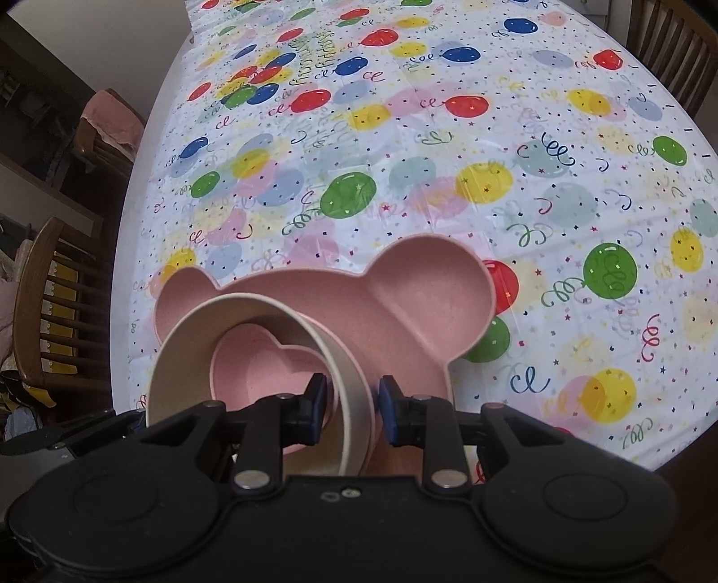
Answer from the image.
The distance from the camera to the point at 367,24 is 36.3 centimetres.
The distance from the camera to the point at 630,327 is 17.8 centimetres.
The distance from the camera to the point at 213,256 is 31.0 centimetres.
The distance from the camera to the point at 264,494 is 5.2 centimetres.
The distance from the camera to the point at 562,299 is 20.2 centimetres.
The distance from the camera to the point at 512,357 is 20.3 centimetres.
